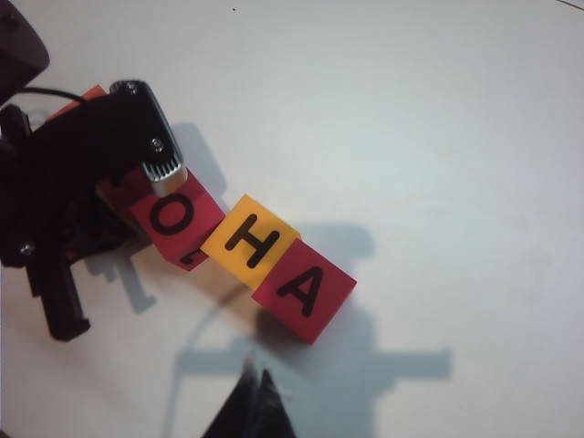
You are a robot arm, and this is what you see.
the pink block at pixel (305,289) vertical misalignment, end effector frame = Down by 10.0 centimeters.
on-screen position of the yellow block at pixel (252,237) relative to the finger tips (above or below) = Above.
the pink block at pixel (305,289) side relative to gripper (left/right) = Right.
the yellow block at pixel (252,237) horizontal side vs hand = Left.
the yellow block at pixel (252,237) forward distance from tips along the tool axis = 17.2 centimeters.
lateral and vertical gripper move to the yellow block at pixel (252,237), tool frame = Left by 2.5 centimeters / down by 7.8 centimeters.
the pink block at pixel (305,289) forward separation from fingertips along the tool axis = 14.5 centimeters.
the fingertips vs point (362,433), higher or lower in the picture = Higher.
